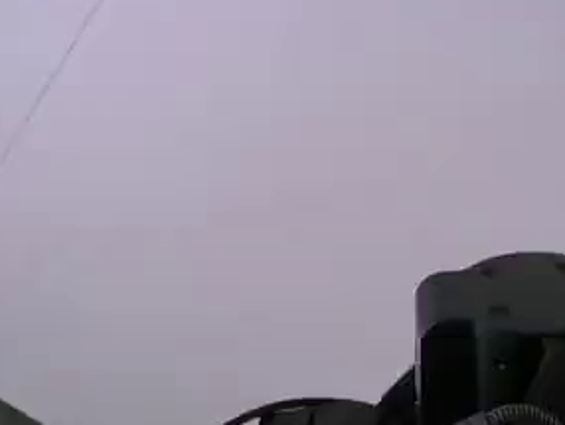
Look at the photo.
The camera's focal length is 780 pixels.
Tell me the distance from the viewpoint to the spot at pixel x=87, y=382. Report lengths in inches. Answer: 34.6 in
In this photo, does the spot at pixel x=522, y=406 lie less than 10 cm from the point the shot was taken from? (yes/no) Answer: no
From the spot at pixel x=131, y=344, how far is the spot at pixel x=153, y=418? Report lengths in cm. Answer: 9.4 cm
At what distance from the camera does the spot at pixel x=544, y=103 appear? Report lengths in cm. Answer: 85.1 cm
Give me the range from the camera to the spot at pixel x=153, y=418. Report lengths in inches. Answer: 35.1 in
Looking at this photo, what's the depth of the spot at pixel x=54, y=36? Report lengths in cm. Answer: 81.1 cm
